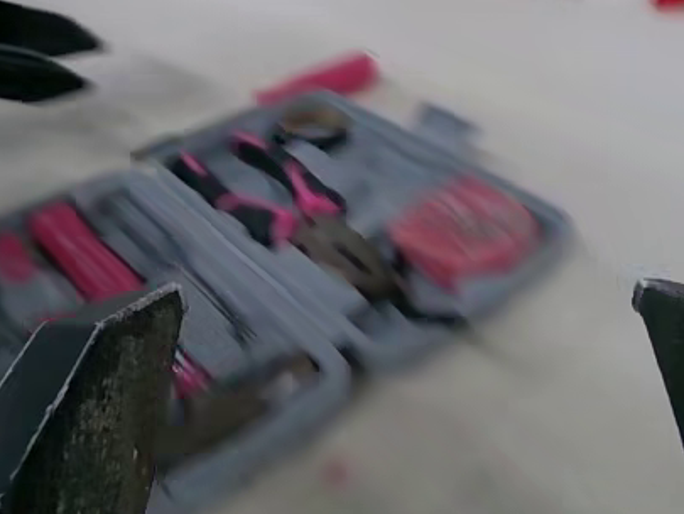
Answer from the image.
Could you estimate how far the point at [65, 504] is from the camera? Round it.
Approximately 6 cm.
